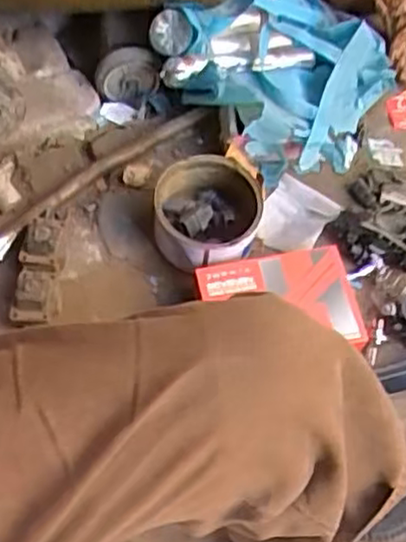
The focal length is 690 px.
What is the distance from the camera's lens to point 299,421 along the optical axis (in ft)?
1.454

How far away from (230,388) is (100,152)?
29.95 inches

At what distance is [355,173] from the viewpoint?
1133 mm

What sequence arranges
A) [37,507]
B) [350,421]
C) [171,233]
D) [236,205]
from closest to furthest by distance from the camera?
[37,507] → [350,421] → [171,233] → [236,205]

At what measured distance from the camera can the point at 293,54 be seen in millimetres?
1214

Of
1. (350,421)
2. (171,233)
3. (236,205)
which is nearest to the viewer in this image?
(350,421)

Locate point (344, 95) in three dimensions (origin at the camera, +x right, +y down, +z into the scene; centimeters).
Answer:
(23.4, -28.8, 113.6)

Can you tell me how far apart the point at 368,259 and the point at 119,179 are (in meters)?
0.398

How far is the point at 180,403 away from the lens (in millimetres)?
411

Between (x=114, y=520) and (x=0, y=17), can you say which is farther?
(x=0, y=17)

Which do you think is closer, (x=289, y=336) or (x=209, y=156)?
(x=289, y=336)

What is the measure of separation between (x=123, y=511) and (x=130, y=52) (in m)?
0.822

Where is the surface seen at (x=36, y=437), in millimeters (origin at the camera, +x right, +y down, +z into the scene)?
(-99, 99, 408)

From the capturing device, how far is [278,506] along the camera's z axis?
1.578 ft

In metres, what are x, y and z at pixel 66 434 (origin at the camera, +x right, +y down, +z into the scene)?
(-0.081, 0.097, 0.407)

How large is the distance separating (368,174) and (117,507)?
82.8 cm

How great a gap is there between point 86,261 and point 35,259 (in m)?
0.082

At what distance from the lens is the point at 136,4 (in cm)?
102.4

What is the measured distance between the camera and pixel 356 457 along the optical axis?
66.9 centimetres

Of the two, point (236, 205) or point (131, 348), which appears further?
point (236, 205)

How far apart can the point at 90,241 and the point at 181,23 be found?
13.46 inches

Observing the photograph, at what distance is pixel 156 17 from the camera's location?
1030 mm

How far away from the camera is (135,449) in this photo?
41.3 cm
